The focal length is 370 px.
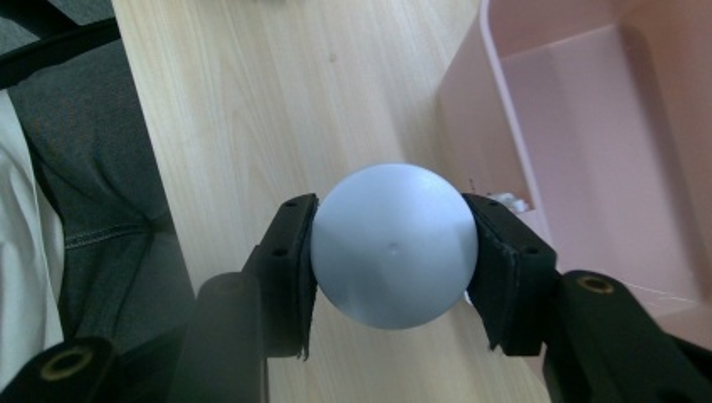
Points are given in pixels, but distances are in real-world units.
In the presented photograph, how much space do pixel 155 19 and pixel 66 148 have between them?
0.171 metres

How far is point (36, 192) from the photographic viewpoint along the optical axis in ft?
1.070

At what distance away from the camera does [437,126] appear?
0.850ft

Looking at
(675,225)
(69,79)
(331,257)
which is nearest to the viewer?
(331,257)

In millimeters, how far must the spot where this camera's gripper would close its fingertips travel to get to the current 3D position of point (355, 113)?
168

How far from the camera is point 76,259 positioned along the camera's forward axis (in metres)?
0.349

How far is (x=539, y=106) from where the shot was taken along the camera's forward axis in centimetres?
25.4

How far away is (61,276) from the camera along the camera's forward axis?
0.339 meters

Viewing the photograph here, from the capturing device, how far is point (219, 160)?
27.3 centimetres

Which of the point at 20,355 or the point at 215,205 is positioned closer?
the point at 215,205

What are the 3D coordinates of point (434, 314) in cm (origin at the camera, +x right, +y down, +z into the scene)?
(1.9, 2.7, 8.6)

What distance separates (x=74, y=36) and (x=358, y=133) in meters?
0.404

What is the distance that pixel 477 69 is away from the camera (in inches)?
5.96

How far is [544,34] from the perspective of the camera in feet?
0.808

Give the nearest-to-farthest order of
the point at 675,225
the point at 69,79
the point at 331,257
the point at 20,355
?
the point at 331,257
the point at 675,225
the point at 20,355
the point at 69,79

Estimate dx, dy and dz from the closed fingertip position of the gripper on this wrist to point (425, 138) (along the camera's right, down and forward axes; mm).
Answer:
(41, -51, 148)

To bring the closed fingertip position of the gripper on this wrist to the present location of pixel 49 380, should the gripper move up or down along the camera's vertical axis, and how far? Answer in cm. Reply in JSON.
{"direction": "down", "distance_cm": 1.8}

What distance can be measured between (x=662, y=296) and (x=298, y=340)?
28.8 centimetres

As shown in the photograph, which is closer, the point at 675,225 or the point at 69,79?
the point at 675,225

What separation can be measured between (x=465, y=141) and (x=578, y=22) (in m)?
0.126

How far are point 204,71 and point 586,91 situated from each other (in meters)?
0.275

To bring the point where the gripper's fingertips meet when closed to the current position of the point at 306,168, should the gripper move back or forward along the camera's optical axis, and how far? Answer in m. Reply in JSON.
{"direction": "forward", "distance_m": 0.157}

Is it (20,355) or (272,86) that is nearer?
(272,86)

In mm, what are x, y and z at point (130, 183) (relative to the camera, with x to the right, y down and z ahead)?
(-231, -18, 372)

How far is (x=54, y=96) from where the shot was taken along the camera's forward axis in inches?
13.62

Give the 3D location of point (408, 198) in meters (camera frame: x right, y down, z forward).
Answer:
(0.013, -0.001, 0.086)

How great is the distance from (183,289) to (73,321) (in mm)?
104
